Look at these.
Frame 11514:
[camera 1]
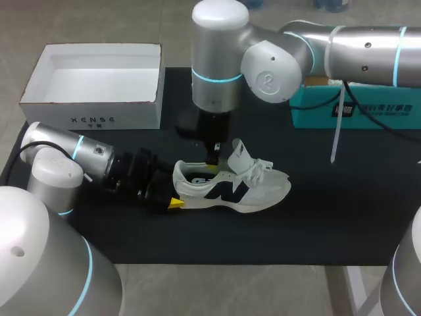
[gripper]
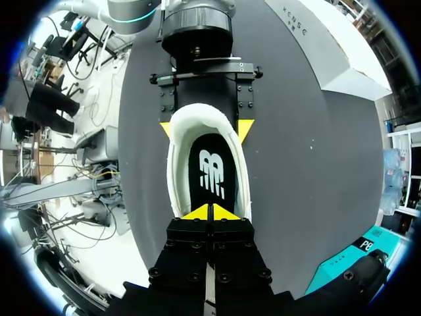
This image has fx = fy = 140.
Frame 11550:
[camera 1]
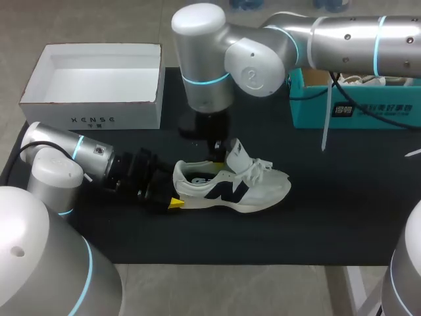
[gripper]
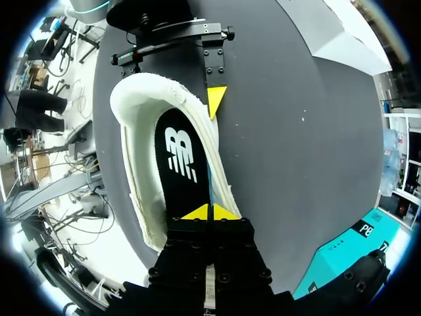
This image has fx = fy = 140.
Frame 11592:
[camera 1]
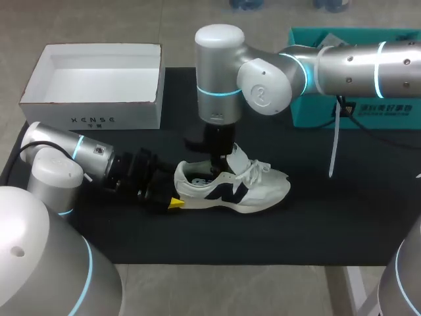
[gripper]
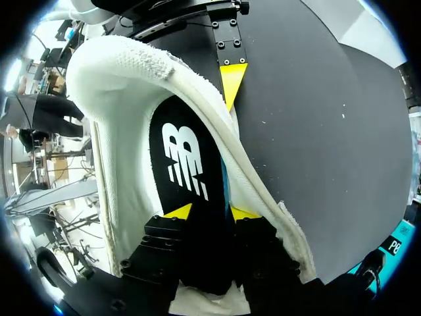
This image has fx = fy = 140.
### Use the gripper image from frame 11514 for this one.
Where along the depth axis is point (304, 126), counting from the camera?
It's about 7.7 inches away.

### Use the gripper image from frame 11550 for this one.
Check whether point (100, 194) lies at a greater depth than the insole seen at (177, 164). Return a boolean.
True

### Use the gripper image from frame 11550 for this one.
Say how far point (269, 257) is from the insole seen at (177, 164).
roughly 9.9 inches

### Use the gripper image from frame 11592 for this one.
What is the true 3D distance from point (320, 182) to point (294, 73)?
About 4.5 inches apart.

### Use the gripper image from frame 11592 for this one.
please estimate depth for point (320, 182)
4.2 inches from the camera.

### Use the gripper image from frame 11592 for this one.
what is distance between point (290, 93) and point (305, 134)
Looks like 1.6 inches.

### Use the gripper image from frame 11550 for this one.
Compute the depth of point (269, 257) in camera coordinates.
Point (269, 257) sits about 7.9 inches away.

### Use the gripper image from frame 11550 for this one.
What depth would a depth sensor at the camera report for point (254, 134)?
About 6.8 inches.

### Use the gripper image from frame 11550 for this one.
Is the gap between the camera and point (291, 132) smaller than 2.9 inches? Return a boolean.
False

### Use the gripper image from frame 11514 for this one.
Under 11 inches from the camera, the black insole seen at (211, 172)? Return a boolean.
True

